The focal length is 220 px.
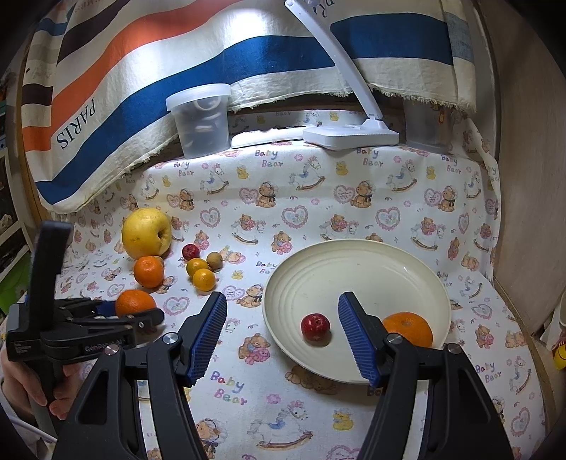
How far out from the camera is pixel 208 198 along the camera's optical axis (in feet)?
1.023

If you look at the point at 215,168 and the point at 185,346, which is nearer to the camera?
the point at 185,346

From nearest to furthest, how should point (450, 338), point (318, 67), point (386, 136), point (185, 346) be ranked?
point (185, 346), point (450, 338), point (386, 136), point (318, 67)

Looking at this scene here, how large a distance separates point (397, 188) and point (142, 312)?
339mm

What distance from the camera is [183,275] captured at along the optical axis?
28.5 centimetres

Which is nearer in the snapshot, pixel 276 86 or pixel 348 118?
pixel 276 86

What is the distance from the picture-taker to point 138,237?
269 mm

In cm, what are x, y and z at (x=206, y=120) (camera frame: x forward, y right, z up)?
(26.6, -11.0, 17.0)

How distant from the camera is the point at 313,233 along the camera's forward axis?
0.305m

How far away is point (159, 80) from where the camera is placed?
23.7cm

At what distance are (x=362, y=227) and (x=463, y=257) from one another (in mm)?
183

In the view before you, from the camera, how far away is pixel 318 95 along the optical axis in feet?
1.064

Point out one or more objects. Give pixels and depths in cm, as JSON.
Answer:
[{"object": "cream plate", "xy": [354, 262], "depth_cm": 26.7}, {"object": "mandarin", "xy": [408, 327], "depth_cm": 13.6}, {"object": "white desk lamp", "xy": [350, 136], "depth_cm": 23.4}, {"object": "small red fruit", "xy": [315, 326], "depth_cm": 17.7}, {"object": "lidded plastic tub", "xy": [202, 120], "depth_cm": 26.4}]

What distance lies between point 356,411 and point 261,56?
16.21 inches

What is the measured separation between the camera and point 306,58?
0.266 m

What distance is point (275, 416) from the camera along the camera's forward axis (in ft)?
0.408

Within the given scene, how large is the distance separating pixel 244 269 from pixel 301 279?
0.270ft

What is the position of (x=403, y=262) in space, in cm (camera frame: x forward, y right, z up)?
(24.2, 15.2, -3.0)
